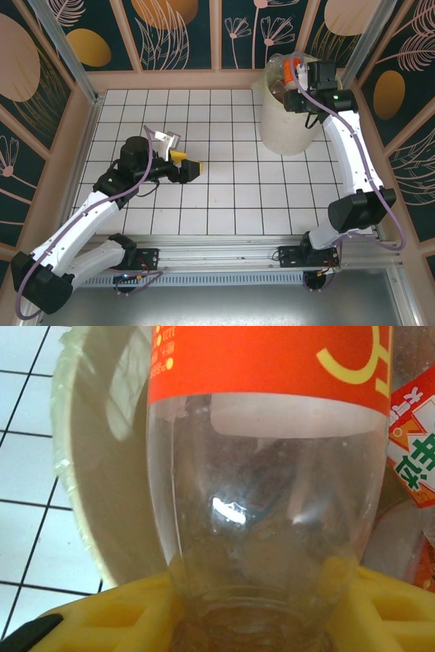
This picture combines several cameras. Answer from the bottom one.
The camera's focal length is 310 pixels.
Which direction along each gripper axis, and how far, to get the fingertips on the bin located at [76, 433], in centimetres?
left: 6.9, up: 3.1, forward: 4.5
